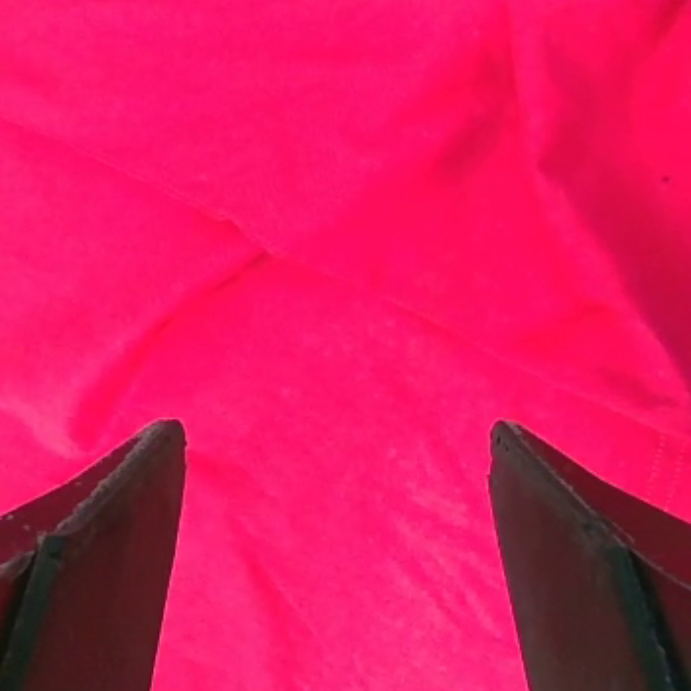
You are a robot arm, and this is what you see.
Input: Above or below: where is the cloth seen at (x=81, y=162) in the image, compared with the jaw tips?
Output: Above.
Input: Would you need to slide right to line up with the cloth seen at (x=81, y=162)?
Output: No.
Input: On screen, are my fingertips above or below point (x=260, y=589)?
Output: Above.
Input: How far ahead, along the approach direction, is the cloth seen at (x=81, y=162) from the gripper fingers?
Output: Approximately 183 mm.
